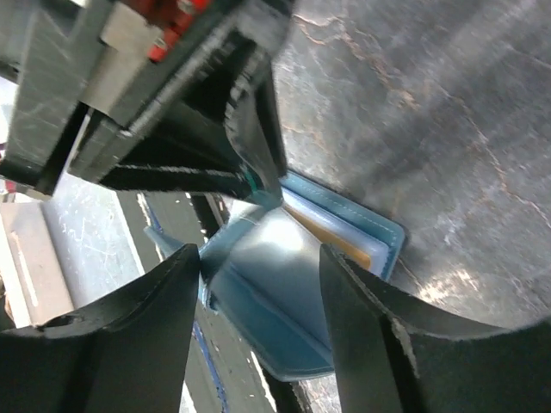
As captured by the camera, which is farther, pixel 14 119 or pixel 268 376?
pixel 268 376

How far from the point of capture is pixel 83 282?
494 millimetres

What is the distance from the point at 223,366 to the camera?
0.960 feet

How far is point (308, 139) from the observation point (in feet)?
0.662

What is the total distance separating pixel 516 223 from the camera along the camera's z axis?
5.54 inches

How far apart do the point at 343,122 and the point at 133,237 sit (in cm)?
26.0

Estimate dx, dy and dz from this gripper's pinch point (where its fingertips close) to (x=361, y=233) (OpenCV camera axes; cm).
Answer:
(4.7, -0.5, 2.7)

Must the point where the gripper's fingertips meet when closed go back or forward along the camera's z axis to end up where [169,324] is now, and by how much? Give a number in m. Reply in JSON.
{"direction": "back", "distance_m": 0.049}

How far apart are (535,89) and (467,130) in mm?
25

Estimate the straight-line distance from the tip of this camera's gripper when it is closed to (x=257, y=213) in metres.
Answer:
0.017

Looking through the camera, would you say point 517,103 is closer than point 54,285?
Yes

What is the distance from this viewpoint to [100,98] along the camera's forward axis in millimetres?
83

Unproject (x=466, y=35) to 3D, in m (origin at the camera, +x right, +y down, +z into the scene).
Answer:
(0.072, -0.065, 0.143)

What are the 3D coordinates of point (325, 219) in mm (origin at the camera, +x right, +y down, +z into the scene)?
(25, 7, 188)

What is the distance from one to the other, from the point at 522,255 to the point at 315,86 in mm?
119

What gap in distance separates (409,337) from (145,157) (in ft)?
0.321

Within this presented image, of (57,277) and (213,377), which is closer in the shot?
(213,377)

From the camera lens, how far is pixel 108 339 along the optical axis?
0.202 ft

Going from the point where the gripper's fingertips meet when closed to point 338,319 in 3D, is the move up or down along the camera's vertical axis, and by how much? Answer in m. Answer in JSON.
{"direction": "down", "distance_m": 0.018}

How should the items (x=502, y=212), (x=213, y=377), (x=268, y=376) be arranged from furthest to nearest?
(x=213, y=377) → (x=268, y=376) → (x=502, y=212)

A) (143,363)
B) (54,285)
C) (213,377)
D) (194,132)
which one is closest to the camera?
(143,363)

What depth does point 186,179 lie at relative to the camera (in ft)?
0.485

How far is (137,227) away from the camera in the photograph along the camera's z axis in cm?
35.3

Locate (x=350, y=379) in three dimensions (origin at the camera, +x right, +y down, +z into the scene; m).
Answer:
(0.020, 0.047, 0.101)

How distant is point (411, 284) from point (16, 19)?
17.0cm

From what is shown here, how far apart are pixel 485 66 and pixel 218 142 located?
0.103 metres

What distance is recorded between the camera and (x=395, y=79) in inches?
6.44
